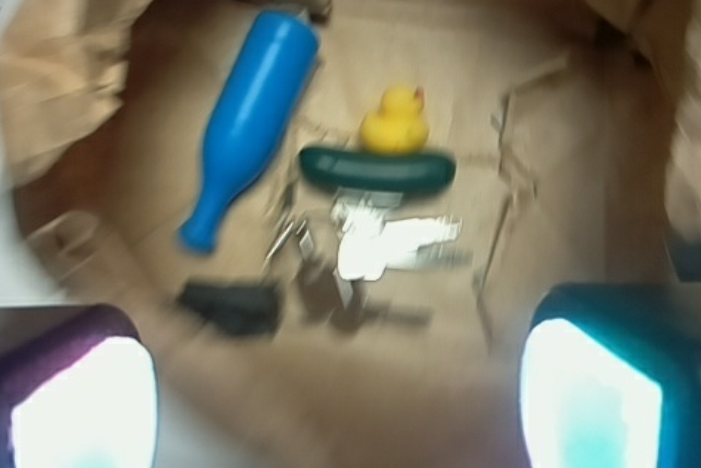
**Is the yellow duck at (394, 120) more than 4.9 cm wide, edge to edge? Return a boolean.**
false

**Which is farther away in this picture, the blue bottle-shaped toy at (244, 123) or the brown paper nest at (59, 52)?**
blue bottle-shaped toy

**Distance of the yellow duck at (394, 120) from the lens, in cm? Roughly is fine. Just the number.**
22

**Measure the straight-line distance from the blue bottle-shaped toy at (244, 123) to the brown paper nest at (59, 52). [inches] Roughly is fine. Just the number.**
3

